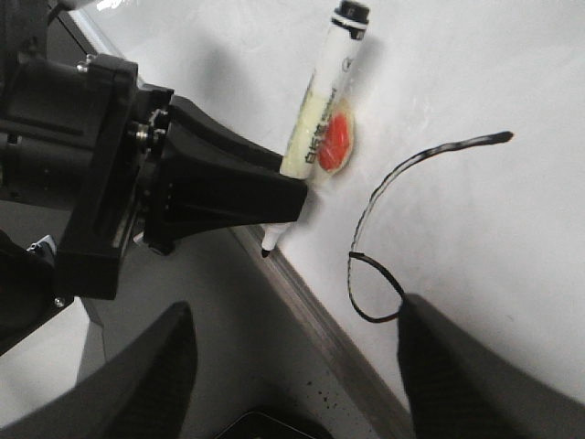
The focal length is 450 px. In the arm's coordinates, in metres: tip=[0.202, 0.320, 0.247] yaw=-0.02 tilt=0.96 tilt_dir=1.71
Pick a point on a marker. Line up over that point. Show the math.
Marker: at (324, 93)
Going straight down, the gripper lands at: (356, 410)
Gap right in the picture ≈ 0.009 m, ignoring height (the point only appears left of the landing spot because of the viewpoint)
Gap up in the picture ≈ 0.120 m
Picture right, in the arm's axes = (cos(yaw), sin(yaw)) = (cos(-0.02), sin(-0.02)) = (1.000, -0.020)
Picture up, in the arm's axes = (-sin(yaw), cos(yaw)) = (0.020, 1.000)
Move = gap right × picture right + gap up × picture up = 0.009 × (1.000, -0.020) + 0.120 × (0.020, 1.000) = (0.011, 0.120) m
Target = tip + move = (0.202, 0.320) + (0.011, 0.120) = (0.213, 0.440) m
Length of the move = √(0.011² + 0.120²) = 0.121 m
Already lined up (within 0.02 m)? 0.121 ≥ 0.02, so no
